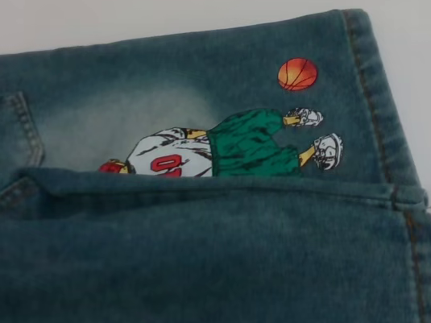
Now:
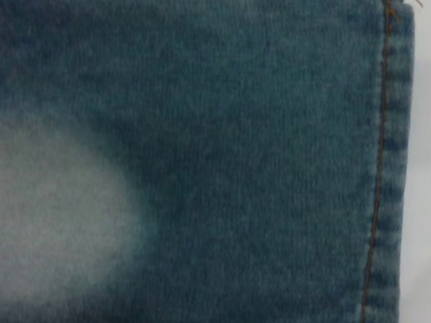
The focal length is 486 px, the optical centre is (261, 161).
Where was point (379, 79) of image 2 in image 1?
[412, 283]
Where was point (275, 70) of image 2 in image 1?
[315, 280]
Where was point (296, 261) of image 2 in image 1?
out of view
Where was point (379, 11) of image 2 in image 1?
[402, 224]
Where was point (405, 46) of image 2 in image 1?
out of view
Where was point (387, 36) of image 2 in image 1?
[413, 244]
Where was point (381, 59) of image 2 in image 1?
[412, 263]
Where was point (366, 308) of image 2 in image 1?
out of view
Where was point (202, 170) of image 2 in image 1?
out of view
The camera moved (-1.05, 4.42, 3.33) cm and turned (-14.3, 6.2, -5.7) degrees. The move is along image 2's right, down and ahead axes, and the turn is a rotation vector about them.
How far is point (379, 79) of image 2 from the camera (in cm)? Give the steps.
Match in image 1: (412, 283)
Lens distortion: small
Without the rotation = (412, 283) rotated by (14.3, -6.2, 5.7) degrees = (346, 169)
Shift in y = 169 - 79 = 90 px
Pixels from centre = 169 - 161 = 8 px
Depth = (focal length · move down - pixels from centre · move ahead) / shift = (486 · 4.42 - 8 · 3.33) / 90 = (2148.12 - 26.64) / 90 = 2121.48 / 90 = 23.6 cm
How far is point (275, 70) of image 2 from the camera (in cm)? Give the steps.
Match in image 1: (315, 280)
Lens distortion: small
Without the rotation = (315, 280) rotated by (14.3, -6.2, 5.7) degrees = (255, 158)
Shift in y = 158 - 70 = 88 px
Pixels from centre = 158 - 161 = -3 px
Depth = (focal length · move down - pixels from centre · move ahead) / shift = (486 · 4.42 - (-3) · 3.33) / 88 = (2148.12 - (-9.99)) / 88 = 2158.11 / 88 = 24.5 cm
